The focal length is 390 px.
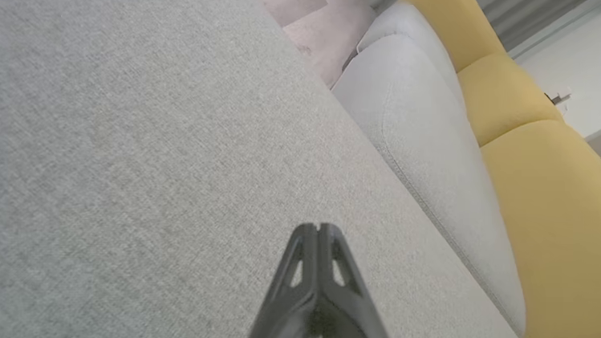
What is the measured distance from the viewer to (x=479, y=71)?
95.53 inches

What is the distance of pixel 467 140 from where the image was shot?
1127 millimetres

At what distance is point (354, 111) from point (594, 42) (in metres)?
2.52

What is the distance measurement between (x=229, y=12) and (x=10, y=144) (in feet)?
0.75

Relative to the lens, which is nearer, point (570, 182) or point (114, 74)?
point (114, 74)

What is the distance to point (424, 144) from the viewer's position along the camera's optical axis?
707mm

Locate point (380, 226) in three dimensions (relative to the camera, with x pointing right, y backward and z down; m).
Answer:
(0.065, -0.313, 0.047)

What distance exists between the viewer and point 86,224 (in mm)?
142

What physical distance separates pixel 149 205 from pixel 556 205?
3.896 feet

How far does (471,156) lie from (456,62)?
193.0 cm

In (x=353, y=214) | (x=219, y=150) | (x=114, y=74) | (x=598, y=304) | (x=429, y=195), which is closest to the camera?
(x=114, y=74)

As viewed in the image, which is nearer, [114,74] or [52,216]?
[52,216]

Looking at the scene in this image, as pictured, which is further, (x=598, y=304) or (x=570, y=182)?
(x=570, y=182)

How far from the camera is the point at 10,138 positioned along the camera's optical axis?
0.14 m

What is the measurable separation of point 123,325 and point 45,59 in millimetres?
115

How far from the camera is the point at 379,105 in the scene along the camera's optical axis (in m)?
0.75

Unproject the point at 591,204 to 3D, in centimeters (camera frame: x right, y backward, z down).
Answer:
(76.6, -98.0, 9.1)

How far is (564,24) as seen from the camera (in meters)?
3.02

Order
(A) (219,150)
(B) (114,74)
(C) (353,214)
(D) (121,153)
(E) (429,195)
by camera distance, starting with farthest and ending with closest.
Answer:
(E) (429,195), (C) (353,214), (A) (219,150), (B) (114,74), (D) (121,153)

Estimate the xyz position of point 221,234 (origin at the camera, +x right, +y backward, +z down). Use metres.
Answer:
(-0.037, -0.185, 0.031)

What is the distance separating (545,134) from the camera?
1.40 meters

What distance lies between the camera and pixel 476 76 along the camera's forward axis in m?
2.39

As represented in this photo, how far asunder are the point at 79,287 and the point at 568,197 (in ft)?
4.07
